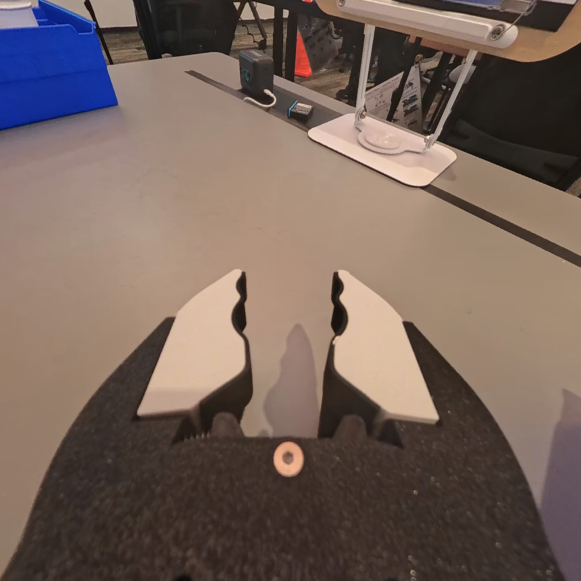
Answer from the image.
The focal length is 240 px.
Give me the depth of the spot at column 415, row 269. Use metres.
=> I'd say 0.262 m.
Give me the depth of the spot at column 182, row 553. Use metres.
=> I'd say 0.038 m.
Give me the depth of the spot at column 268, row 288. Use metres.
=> I'd say 0.233 m.
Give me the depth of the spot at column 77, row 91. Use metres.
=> I'd say 0.394 m.
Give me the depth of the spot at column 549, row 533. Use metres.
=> I'd say 0.145 m.
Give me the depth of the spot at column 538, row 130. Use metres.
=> I'd say 0.796 m.
